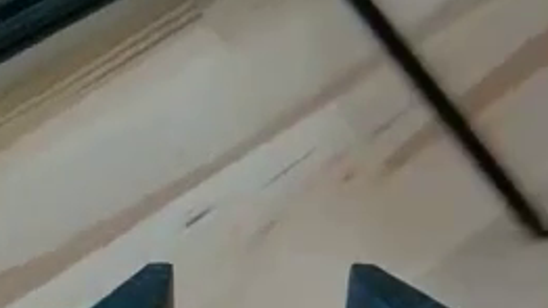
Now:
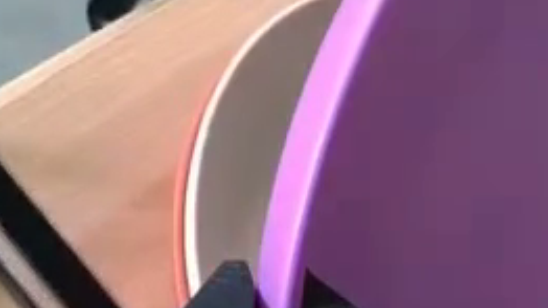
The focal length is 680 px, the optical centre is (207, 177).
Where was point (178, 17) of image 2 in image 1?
out of view
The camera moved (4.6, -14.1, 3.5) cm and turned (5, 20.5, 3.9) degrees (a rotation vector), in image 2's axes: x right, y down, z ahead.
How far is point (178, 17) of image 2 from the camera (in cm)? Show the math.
In image 1: out of view, so can't triangulate
Estimated depth ~ 24.5 cm
